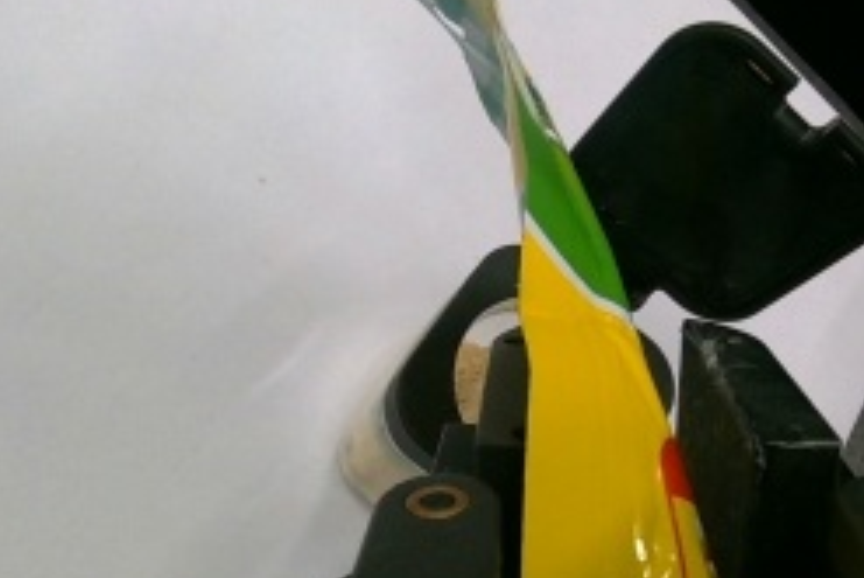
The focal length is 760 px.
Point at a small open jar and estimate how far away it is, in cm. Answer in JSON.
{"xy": [421, 401], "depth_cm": 20.3}
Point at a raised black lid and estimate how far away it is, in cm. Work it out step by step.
Position in the image: (732, 173)
Opposite edges: (616, 98), (807, 277)
Size in pixels = sqrt((807 - 616)^2 + (277 - 98)^2) = 262 px
Physical size ≈ 7.1 cm
Distance = focal length * physical size / size in pixels = 760 * 7.1 / 262 = 20.6 cm
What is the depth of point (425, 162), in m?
0.316
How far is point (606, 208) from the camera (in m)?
0.223
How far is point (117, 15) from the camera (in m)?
0.276
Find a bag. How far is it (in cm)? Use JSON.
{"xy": [589, 534], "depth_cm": 8.2}
